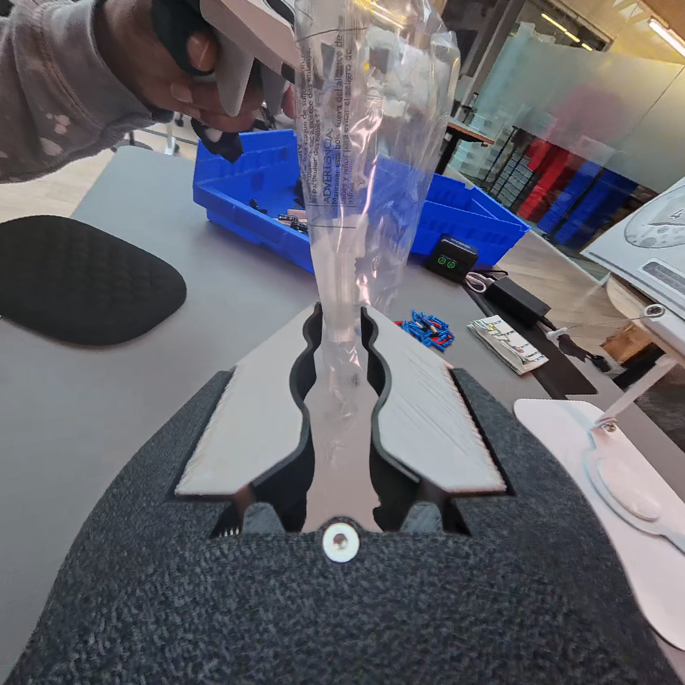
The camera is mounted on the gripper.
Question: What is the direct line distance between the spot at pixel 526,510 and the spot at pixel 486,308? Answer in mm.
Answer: 542

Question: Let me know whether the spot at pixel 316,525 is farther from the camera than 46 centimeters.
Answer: No.

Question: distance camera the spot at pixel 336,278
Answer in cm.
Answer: 12.6

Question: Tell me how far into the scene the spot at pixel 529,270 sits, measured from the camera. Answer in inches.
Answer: 119.1

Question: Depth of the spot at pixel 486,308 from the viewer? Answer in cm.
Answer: 55.0

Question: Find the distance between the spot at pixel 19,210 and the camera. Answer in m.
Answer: 1.313

